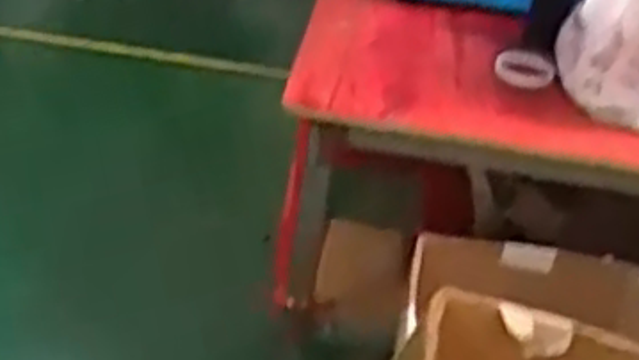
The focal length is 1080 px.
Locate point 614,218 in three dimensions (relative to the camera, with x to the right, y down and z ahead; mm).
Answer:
(461, 60, 1753)

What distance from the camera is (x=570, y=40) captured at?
149.0 centimetres

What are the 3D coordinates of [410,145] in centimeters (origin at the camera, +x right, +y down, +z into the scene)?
(12.6, -4.9, 154.2)

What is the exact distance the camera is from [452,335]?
1.143 metres

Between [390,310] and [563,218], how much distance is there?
0.318m

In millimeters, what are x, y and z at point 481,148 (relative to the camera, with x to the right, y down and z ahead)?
(222, -43, 1523)

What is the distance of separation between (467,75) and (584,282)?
13.55 inches

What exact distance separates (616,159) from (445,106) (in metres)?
0.244

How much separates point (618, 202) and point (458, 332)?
2.296ft

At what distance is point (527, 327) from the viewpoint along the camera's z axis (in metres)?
1.136

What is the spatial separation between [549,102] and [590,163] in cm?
10.7

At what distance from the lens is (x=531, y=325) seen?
44.67 inches

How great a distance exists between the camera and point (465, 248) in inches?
57.53

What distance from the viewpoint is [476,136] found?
155.2cm

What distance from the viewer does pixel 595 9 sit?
146.5 cm

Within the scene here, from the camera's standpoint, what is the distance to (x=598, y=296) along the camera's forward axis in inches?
58.22

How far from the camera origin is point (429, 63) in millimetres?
1642
